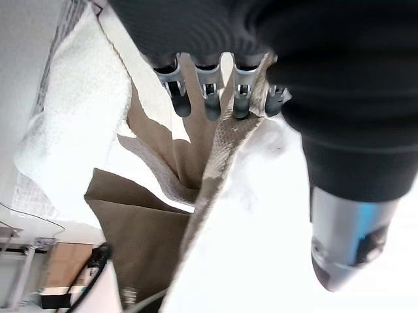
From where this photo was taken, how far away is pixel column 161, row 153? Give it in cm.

42.4 cm

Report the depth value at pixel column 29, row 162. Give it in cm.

60.6 cm

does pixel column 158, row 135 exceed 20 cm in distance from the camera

yes

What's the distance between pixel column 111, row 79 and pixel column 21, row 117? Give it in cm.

70.3 cm

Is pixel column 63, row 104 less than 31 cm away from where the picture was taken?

no

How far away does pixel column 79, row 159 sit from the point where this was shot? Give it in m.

0.523 m

